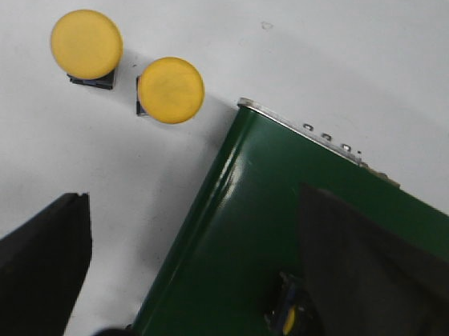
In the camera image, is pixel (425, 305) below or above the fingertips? below
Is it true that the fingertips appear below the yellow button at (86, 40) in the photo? yes
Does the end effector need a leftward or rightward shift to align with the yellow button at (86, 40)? left
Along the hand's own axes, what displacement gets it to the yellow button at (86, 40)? 0.056 m left; 0.041 m up; 0.124 m forward
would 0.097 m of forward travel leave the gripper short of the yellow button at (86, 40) yes
